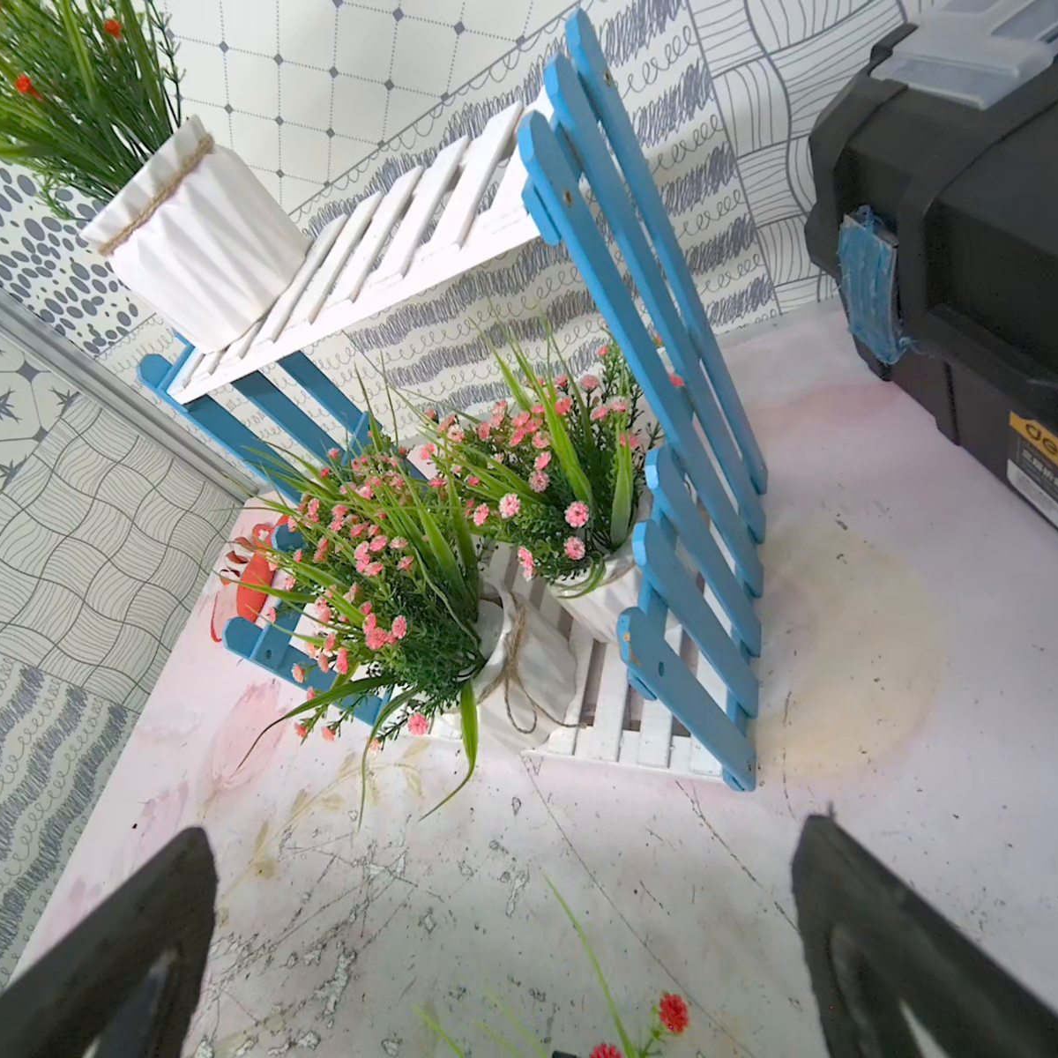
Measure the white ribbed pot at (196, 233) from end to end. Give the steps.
Actual span ≈ 8.4 cm
Edge pixels: (146, 300), (259, 181)
Apparent span = √((259 − 146)² + (300 − 181)²) = 164 px
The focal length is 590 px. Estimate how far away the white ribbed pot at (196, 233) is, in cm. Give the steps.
Depth = focal length × actual span / apparent span = 590 × 8.4 / 164 = 30.2 cm
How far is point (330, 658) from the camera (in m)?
0.327
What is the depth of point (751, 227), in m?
0.470
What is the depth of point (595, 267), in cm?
22.4
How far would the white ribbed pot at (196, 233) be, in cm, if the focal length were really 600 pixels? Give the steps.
Depth = focal length × actual span / apparent span = 600 × 8.4 / 164 = 30.7 cm
